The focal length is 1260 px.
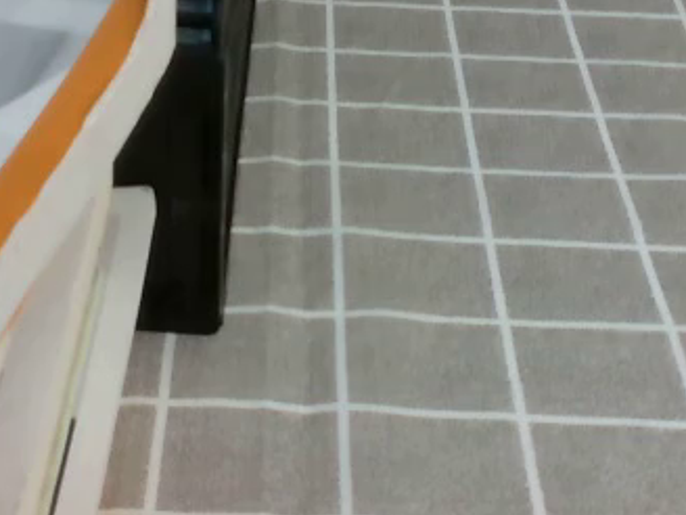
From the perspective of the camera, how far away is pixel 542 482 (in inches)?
13.15

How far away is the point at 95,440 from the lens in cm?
26.0

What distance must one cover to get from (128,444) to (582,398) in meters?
0.128

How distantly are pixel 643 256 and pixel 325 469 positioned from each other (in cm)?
14.5

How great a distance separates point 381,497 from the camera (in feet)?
1.065

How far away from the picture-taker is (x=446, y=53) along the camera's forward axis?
20.12 inches

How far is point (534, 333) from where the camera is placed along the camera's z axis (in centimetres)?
38.2

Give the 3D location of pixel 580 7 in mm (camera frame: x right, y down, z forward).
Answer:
(100, -106, 551)

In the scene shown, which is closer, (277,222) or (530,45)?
(277,222)

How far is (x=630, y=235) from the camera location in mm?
426

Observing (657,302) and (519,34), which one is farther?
(519,34)

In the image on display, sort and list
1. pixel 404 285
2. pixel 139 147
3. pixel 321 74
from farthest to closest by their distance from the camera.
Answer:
pixel 321 74, pixel 404 285, pixel 139 147

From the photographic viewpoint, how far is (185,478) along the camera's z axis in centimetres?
32.3

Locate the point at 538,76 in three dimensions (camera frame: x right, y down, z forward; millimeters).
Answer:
(76, -70, 503)

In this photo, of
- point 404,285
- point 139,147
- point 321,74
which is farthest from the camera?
point 321,74

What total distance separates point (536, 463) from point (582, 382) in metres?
0.038

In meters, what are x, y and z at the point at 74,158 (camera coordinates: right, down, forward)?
(-0.045, -0.017, 0.213)

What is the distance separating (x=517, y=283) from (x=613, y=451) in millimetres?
72

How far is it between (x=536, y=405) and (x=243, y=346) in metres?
0.085

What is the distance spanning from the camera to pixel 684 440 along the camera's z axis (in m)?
0.352

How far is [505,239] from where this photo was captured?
0.417 m

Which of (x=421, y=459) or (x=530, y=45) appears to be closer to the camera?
(x=421, y=459)

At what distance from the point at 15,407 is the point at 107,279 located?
0.290 ft
